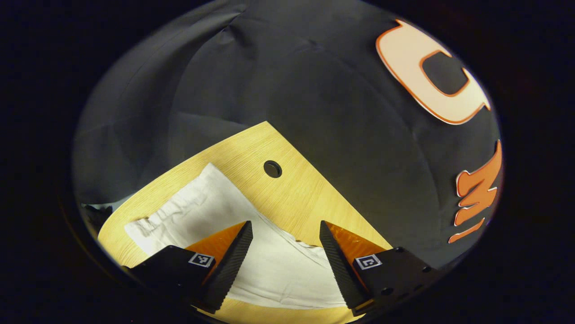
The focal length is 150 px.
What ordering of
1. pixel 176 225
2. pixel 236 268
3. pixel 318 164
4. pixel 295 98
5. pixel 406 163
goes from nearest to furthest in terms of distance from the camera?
pixel 236 268
pixel 176 225
pixel 406 163
pixel 295 98
pixel 318 164

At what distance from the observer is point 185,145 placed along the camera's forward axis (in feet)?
1.496

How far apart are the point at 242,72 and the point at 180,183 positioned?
1.144ft

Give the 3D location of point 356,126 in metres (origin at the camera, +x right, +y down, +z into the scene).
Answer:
(0.158, -0.100, 0.289)

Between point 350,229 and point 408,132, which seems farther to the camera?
point 350,229

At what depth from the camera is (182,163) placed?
26.1 cm

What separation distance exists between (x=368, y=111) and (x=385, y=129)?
0.059 m

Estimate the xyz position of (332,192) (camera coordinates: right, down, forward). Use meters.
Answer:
(0.155, 0.106, 0.465)

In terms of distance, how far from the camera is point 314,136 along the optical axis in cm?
37.9

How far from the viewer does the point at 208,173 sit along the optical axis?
27.5 cm

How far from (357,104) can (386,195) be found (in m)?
0.301

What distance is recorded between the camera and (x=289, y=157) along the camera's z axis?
0.465 meters

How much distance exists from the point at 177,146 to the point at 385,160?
2.289ft

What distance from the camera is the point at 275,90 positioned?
0.343 meters

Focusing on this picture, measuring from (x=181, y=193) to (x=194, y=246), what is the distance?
20.0 cm

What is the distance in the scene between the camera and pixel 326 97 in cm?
28.5

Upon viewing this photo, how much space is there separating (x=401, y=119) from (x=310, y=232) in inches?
14.90

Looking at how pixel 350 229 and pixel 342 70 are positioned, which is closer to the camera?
pixel 342 70

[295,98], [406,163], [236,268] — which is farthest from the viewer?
[295,98]

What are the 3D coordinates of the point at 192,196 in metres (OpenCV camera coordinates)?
(-0.186, 0.071, 0.233)

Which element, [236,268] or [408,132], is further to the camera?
[408,132]

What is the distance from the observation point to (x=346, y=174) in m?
0.396
